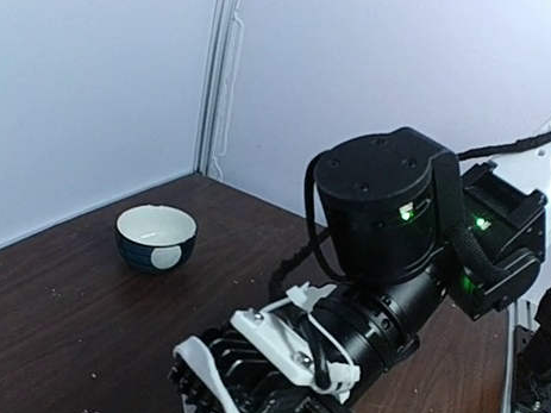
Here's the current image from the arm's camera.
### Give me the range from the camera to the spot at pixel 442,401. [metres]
0.408

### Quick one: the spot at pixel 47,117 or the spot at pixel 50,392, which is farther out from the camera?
spot at pixel 47,117

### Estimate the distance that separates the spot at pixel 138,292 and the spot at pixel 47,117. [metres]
0.309

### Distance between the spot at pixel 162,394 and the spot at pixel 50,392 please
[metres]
0.115

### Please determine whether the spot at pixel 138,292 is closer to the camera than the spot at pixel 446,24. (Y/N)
Y.

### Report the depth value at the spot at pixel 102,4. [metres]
0.550

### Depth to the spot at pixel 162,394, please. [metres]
0.355

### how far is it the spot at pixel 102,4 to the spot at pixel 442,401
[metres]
0.745

